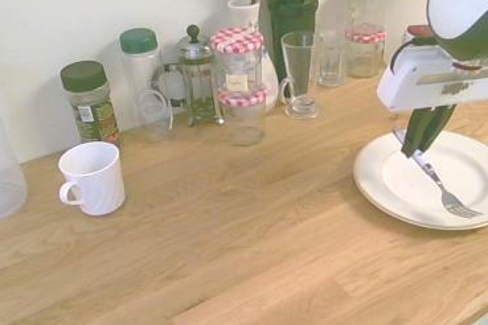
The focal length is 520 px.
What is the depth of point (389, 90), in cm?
63.2
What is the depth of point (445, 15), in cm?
47.8
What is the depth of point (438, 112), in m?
0.709
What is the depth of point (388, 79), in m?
0.633
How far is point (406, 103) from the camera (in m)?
0.653
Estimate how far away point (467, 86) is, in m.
0.676
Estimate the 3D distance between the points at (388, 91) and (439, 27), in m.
0.153
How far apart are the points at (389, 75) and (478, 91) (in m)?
0.144
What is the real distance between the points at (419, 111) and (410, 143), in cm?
6.1
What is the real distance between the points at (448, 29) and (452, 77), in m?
0.187
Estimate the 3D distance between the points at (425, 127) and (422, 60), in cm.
12.7
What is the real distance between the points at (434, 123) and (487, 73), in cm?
9.5
